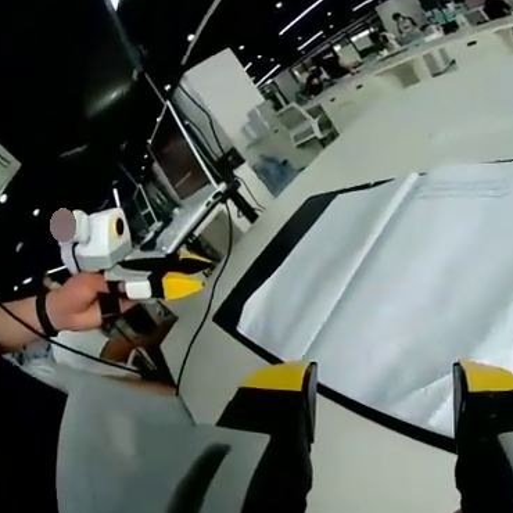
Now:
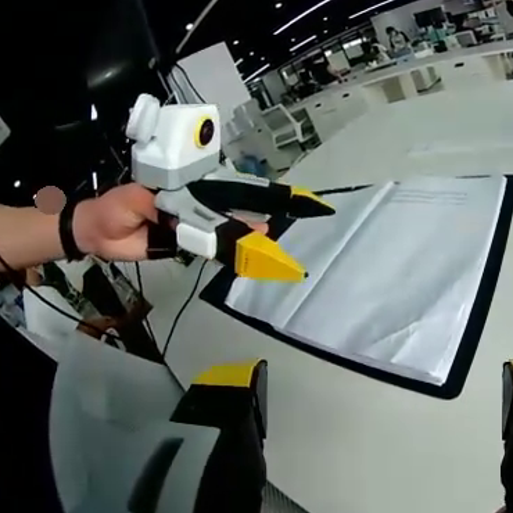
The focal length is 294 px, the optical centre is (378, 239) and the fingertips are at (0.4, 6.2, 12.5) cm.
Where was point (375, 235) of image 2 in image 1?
[403, 238]
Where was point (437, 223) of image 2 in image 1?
[475, 218]
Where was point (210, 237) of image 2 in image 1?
[147, 285]
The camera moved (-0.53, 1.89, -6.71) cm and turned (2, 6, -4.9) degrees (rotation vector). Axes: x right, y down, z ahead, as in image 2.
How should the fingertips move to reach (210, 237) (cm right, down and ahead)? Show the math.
Same point in image 1: (147, 285)
Lens distortion: too large to triangulate
Estimated depth ≈ 17.0 cm
Right of the camera ≈ -11.1 cm
Down from the camera ≈ -0.1 cm
Offset = (right, down, depth) - fingertips = (-11.1, -0.1, 17.0) - (0.4, 6.2, 12.5) = (-11.5, -6.3, 4.5) cm
Between the fingers? no
